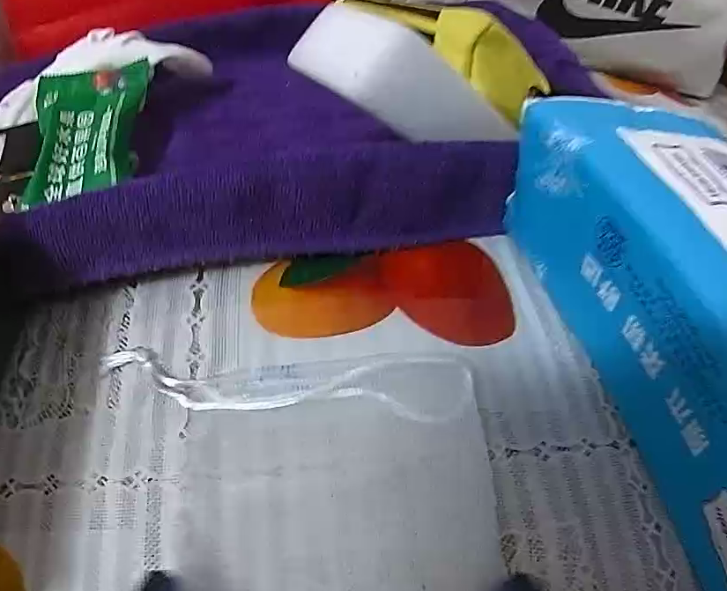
The distance from the camera to the white sponge seen at (x=393, y=67) comes out to 156 mm.
The camera is separated from the purple cloth bin seen at (x=278, y=181) by 161 mm.
The camera depth at the spot at (x=62, y=296) is 169 mm.
The distance from the camera to the green sachet seen at (x=83, y=129) comes out to 209 mm.
